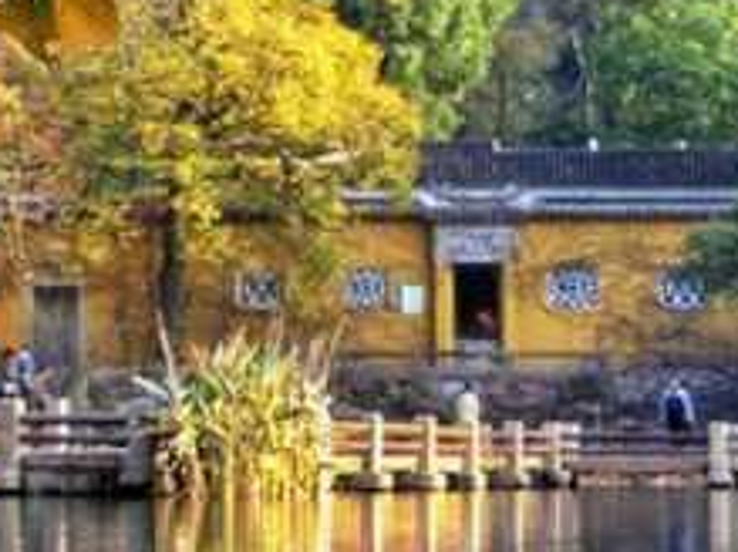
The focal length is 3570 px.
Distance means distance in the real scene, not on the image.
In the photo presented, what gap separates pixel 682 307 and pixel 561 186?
2537mm

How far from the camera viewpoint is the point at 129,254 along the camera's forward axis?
5216 cm

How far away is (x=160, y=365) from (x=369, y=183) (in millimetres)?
4517

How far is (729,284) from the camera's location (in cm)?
4823

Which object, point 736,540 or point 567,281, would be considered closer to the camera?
point 736,540

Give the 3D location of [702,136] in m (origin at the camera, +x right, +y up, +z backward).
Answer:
(5.59, 2.35, -59.93)

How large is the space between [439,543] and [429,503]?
8113 millimetres

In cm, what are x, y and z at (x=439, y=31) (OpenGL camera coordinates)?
(111, 384, -5605)

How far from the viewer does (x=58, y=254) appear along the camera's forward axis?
5069 cm

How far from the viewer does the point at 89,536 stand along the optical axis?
28.9 metres

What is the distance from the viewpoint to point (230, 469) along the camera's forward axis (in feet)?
116

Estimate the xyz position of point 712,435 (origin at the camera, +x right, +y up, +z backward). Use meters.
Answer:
(3.97, -1.85, -41.51)

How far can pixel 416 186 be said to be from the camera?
52.8 metres

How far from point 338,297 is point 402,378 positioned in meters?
1.52

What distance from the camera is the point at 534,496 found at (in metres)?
38.7

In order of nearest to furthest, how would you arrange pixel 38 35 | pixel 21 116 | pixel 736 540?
pixel 38 35
pixel 736 540
pixel 21 116

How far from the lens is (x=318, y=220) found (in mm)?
49192

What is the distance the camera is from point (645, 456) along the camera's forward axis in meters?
42.6

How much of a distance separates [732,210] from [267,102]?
7.12 meters

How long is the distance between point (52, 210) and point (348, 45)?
4.97 meters

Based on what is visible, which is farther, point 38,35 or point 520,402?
point 520,402

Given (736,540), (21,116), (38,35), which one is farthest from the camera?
(21,116)

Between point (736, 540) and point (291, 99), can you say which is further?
point (291, 99)
